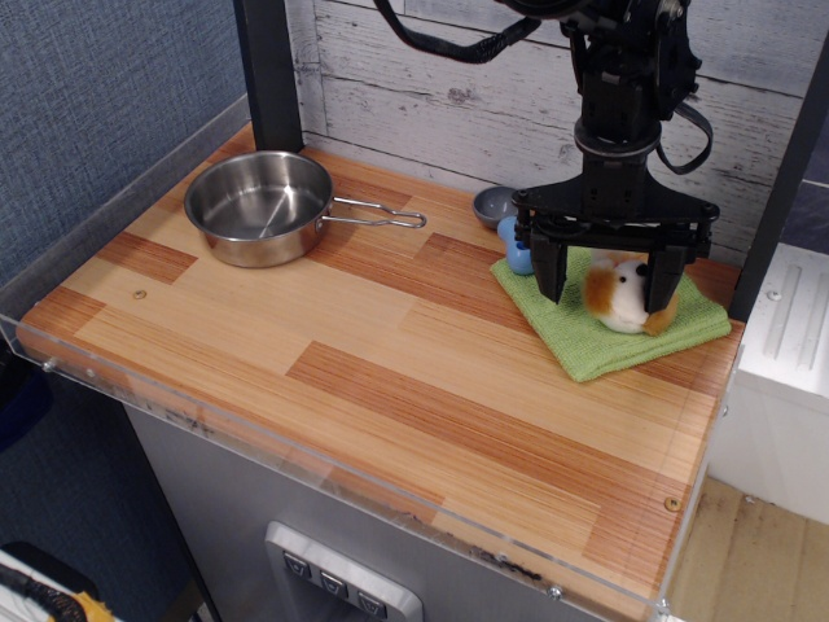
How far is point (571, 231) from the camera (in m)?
0.420
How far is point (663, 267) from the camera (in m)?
0.407
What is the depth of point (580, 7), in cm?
26.3
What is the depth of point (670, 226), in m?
0.411
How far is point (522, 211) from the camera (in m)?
0.422
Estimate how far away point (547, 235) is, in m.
0.416
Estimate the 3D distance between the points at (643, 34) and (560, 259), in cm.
15.5
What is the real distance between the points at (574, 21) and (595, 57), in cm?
5.4
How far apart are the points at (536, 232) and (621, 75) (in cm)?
10.1
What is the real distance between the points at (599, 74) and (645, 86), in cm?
2.1
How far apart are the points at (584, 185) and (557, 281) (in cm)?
7.1
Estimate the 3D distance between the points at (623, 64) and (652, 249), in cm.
10.6
